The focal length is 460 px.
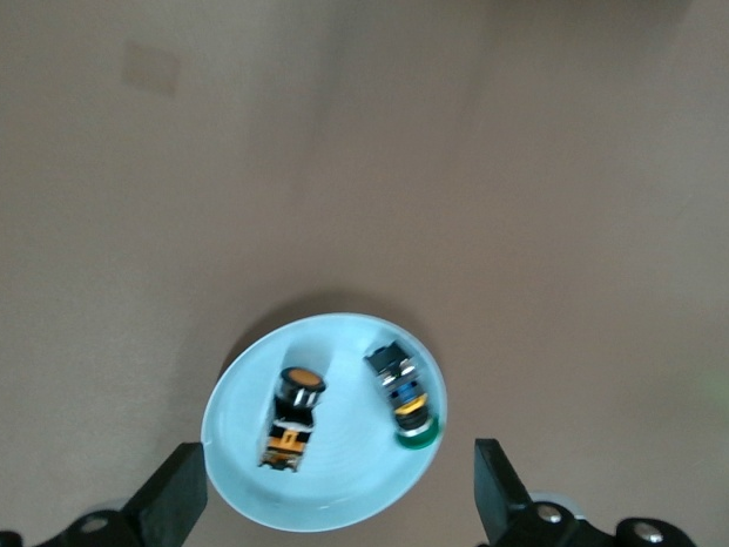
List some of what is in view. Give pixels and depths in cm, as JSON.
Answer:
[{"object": "orange switch", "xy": [291, 416], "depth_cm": 31.1}, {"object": "light blue plate", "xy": [237, 484], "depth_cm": 34.8}]

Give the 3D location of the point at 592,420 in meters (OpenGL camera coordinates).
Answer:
(0.221, -0.143, -0.435)

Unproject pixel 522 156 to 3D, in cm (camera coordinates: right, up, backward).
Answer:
(12.1, 8.9, -34.6)

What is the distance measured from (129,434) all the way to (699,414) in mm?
544

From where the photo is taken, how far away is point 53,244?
0.923 ft

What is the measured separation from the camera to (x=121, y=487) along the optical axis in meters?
0.332

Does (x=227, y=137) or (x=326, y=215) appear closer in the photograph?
(x=227, y=137)

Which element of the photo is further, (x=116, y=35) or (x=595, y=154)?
(x=595, y=154)

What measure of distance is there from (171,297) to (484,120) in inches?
9.98

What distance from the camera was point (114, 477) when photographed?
329 millimetres

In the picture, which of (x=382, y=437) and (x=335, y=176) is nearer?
(x=335, y=176)

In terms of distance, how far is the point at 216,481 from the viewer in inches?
13.09

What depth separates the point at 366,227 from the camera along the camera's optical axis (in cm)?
32.9

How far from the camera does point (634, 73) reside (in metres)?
0.352

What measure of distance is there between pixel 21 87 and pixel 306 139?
0.162 metres

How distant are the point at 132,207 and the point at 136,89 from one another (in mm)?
70

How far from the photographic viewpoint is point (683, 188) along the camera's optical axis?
0.393 metres

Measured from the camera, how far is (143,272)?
11.76 inches
